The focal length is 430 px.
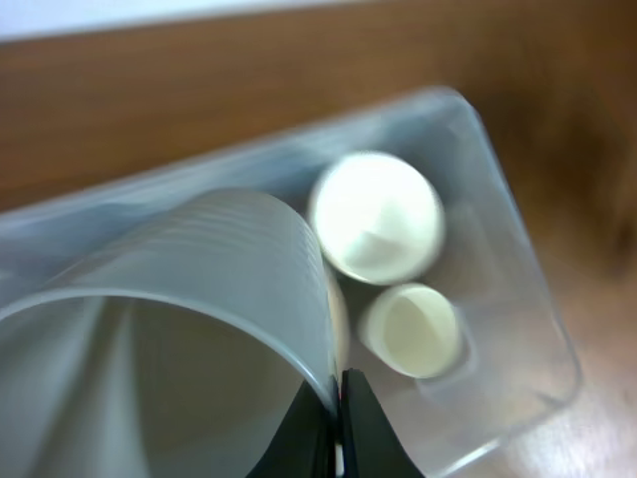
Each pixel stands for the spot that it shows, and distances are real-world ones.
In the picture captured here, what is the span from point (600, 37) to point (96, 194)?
2.135 feet

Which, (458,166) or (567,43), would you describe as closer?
(458,166)

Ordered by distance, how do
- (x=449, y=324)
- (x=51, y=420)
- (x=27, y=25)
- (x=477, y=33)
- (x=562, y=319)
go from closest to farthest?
1. (x=51, y=420)
2. (x=449, y=324)
3. (x=27, y=25)
4. (x=562, y=319)
5. (x=477, y=33)

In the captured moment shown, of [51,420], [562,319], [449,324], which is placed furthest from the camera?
[562,319]

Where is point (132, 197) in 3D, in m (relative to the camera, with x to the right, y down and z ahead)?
(-0.130, -0.029, 0.307)

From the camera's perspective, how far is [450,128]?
1.249 feet

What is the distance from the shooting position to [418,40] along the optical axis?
1.698ft

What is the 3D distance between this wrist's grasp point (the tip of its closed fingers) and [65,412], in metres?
0.073

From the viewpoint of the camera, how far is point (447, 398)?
0.450m

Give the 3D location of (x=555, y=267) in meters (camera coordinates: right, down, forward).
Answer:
(0.282, 0.034, 0.497)

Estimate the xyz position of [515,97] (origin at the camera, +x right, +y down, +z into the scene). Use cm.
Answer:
(24.8, -17.8, 52.8)

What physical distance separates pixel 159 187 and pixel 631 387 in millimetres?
559

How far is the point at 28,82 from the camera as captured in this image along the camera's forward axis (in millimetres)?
432

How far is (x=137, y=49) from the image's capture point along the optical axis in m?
0.455

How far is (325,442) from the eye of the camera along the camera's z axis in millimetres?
70

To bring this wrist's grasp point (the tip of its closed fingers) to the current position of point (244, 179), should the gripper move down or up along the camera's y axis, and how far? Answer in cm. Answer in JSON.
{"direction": "up", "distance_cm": 8.3}

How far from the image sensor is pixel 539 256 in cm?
49.5

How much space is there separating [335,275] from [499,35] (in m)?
0.381

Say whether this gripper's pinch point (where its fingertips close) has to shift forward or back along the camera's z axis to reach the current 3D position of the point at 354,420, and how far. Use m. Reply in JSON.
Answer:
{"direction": "back", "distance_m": 0.026}

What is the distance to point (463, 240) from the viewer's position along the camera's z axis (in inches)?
16.00

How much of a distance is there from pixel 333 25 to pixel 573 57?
0.328 metres

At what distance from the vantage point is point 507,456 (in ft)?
1.482

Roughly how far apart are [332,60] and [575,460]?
528mm

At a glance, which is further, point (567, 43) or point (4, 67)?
point (567, 43)

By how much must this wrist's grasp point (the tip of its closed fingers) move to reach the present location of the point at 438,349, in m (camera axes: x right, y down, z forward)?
(0.098, 0.060, 0.264)

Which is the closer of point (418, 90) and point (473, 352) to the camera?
point (473, 352)

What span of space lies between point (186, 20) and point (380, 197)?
284mm
